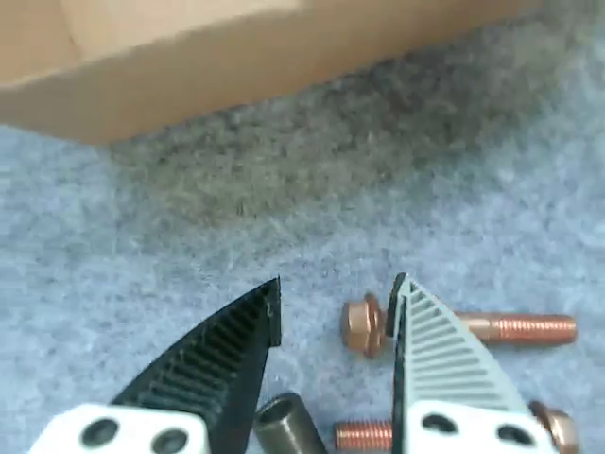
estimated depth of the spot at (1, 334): 13.8 cm
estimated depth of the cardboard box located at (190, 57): 8.4 cm
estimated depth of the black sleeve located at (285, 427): 12.3 cm
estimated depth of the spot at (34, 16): 11.6 cm
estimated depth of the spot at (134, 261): 13.7 cm
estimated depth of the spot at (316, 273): 13.7 cm
